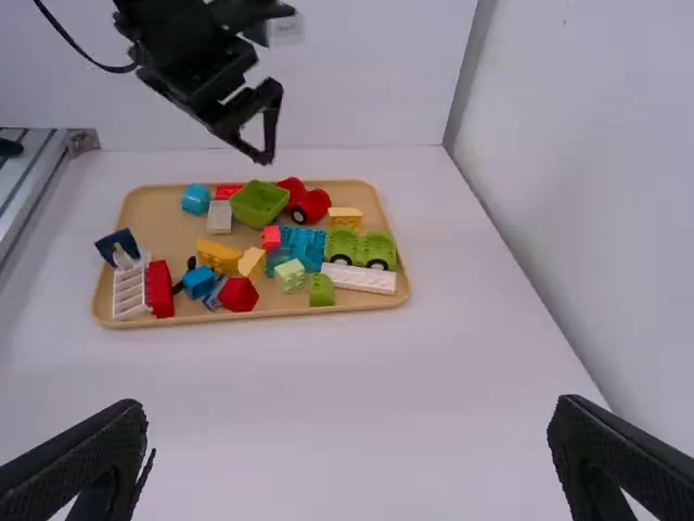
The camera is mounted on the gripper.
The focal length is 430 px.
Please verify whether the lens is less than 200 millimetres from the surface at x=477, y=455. No
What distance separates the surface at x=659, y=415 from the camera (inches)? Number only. 17.0
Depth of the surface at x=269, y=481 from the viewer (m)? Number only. 0.374
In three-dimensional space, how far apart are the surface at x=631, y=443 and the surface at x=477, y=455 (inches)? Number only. 15.0
